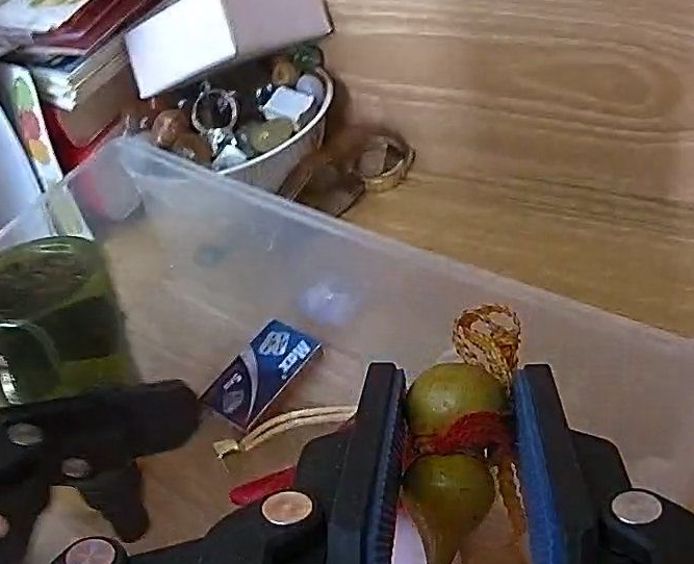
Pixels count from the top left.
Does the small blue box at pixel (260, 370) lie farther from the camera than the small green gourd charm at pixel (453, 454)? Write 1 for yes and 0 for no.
1
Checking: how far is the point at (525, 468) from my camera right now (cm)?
Estimated at 9.7 centimetres.
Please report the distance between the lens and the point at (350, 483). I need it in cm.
It's about 8.9 centimetres away.
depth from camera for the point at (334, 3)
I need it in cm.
Roughly 30.0 centimetres.
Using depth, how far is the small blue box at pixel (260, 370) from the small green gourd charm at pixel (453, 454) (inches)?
Best guess: 5.7 inches.
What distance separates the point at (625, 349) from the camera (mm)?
Roughly 155 millimetres.
